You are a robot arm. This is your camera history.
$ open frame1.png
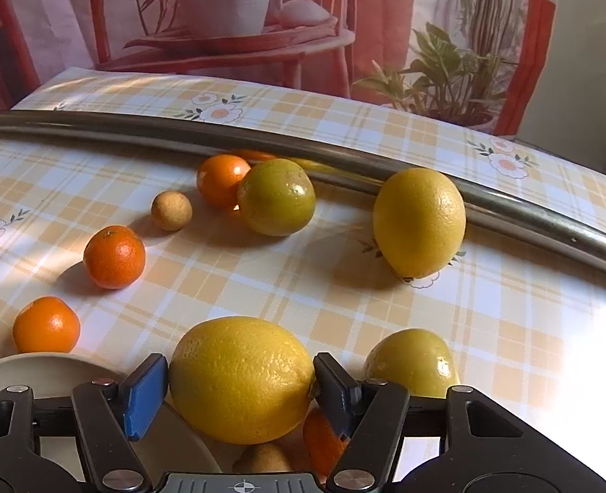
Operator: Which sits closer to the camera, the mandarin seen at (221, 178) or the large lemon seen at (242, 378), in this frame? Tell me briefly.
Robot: Going with the large lemon.
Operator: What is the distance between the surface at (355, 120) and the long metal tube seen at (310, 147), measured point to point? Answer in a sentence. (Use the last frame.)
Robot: That's roughly 10.5 cm.
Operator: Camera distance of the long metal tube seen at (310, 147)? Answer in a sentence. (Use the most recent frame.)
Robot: That's 26.5 cm.
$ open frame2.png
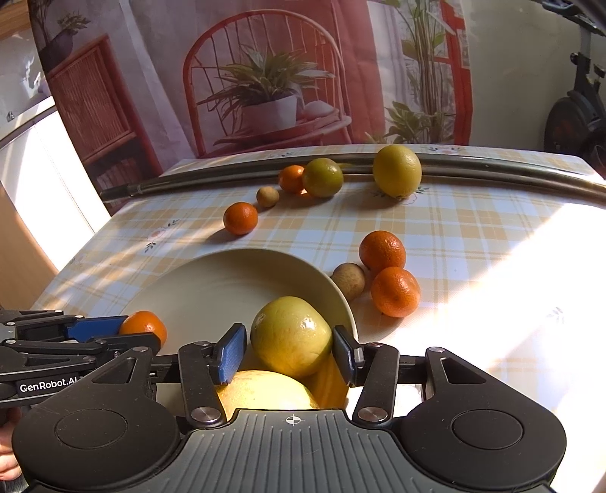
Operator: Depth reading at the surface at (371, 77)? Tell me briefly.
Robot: Around 63.5 cm.
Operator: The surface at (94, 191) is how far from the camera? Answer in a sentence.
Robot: It's roughly 62.8 cm from the lens.
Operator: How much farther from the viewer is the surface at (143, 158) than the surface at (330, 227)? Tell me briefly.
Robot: by 33.8 cm
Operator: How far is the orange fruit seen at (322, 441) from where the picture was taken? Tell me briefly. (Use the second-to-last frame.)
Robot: Close to 13.8 cm.
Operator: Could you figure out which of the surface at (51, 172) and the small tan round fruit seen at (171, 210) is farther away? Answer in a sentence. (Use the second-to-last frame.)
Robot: That would be the surface at (51, 172).
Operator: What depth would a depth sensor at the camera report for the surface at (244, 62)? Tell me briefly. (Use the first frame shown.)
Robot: 58.5 cm from the camera.
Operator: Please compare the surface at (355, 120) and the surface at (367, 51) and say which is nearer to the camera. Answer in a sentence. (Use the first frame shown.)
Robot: The surface at (355, 120) is closer to the camera.
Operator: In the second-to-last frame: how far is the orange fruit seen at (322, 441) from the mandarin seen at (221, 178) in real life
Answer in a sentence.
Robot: It comes to 16.9 cm.
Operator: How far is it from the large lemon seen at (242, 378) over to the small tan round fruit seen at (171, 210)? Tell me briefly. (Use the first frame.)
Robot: Just about 15.0 cm.
